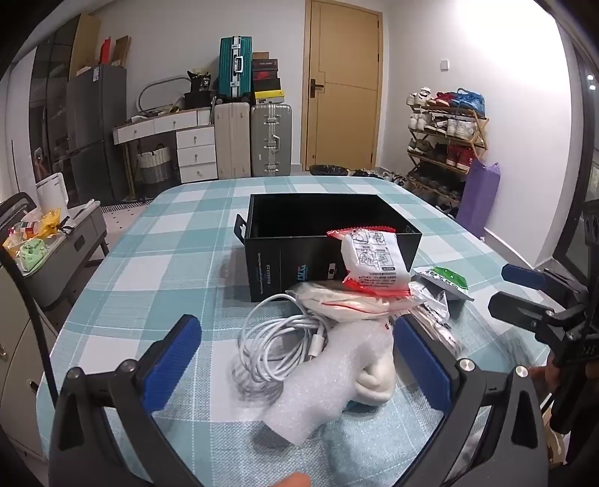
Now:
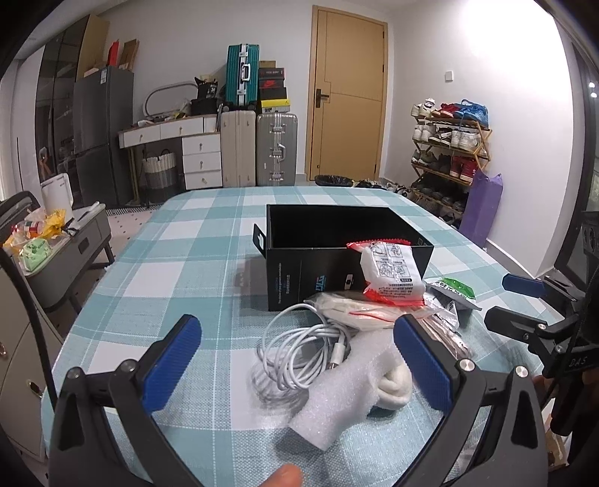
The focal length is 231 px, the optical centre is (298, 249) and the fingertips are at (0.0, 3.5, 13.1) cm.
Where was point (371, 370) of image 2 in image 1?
[348, 363]
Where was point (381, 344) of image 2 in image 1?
[359, 337]
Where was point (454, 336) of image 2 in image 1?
[442, 329]
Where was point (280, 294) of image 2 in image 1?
[262, 284]
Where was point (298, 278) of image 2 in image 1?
[279, 268]
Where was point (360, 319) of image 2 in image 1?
[336, 310]
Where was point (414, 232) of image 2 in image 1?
[403, 219]
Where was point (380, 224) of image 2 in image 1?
[370, 212]
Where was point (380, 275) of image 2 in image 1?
[360, 264]
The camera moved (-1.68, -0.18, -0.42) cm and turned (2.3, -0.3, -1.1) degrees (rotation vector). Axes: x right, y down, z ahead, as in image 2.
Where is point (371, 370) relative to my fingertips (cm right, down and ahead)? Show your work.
In image 1: (348, 363)
Lens distortion: too large to triangulate
Estimated depth ≈ 12.4 cm
Right of the camera ≈ 4.6 cm
Down from the camera ≈ 7.6 cm
Offset = (right, down, depth) - fingertips = (4.6, 7.6, 12.4) - (0.0, 3.5, 13.1) = (4.6, 4.1, -0.7) cm
Between the fingers? no
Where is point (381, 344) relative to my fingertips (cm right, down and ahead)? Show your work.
In image 1: (359, 337)
Lens distortion: too large to triangulate
Estimated depth ≈ 13.4 cm
Right of the camera ≈ 5.4 cm
Down from the camera ≈ 6.2 cm
Offset = (right, down, depth) - fingertips = (5.4, 6.2, 13.4) - (0.0, 3.5, 13.1) = (5.4, 2.7, 0.3) cm
Between the fingers? no
